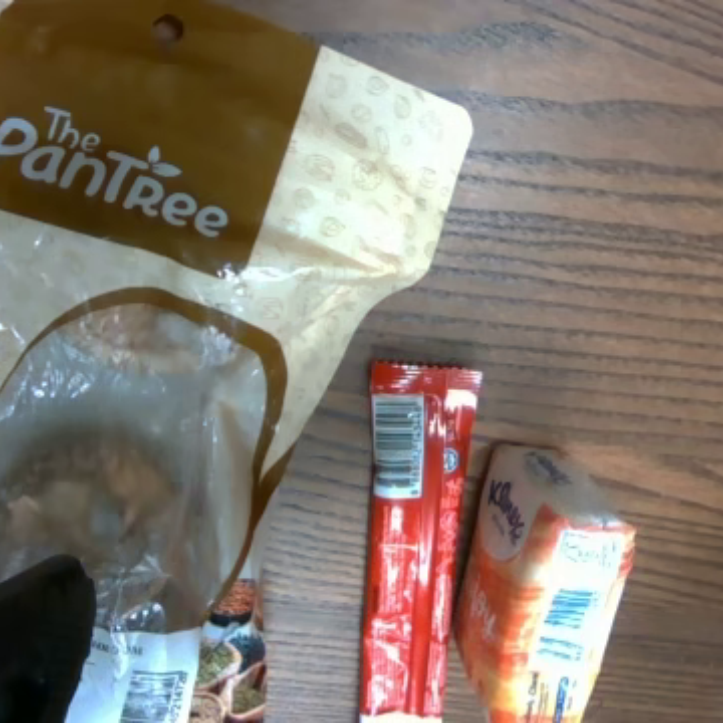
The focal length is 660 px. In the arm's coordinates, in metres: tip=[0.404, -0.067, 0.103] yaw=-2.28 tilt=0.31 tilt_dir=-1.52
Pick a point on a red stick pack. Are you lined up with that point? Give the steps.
Red stick pack: at (420, 394)
Going straight down, the gripper lands at: (339, 388)
Offset right in the image ≈ 0.023 m
Offset up in the image ≈ -0.001 m
Image right, in the arm's axes = (cos(yaw), sin(yaw)) = (cos(-2.28), sin(-2.28)) = (-0.651, -0.759)
Image up, in the arm's axes = (-sin(yaw), cos(yaw)) = (0.759, -0.651)
Move = offset right × image right + offset up × image up = 0.023 × (-0.651, -0.759) + (-0.001) × (0.759, -0.651) = (-0.016, -0.017) m
Goal = tip + move = (0.404, -0.067) + (-0.016, -0.017) = (0.388, -0.084) m
Distance to move = √((-0.016)² + (-0.017)²) = 0.023 m
Lined up (within 0.02 m)? 0.023 ≥ 0.02, so no
